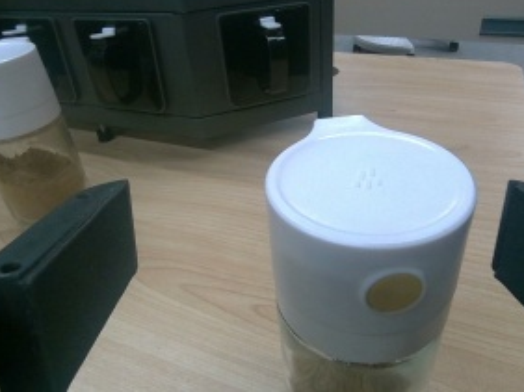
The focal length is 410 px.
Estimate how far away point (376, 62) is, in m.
0.57
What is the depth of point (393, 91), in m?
0.48
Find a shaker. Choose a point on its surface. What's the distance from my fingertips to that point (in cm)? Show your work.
Where the fingertips would meet: at (310, 193), depth: about 11.2 cm
Shaker: at (370, 253), depth: about 8.8 cm
Forward = object depth - fingertip depth = 8.8 - 11.2 = -2.4 cm
Right of the fingertips: about 1.1 cm
Down from the fingertips: about 1.2 cm
Total distance = sqrt(forward^2 + right^2 + down^2) = sqrt((-2.4)^2 + 1.1^2 + 1.2^2) = 2.9 cm
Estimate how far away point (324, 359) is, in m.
0.12
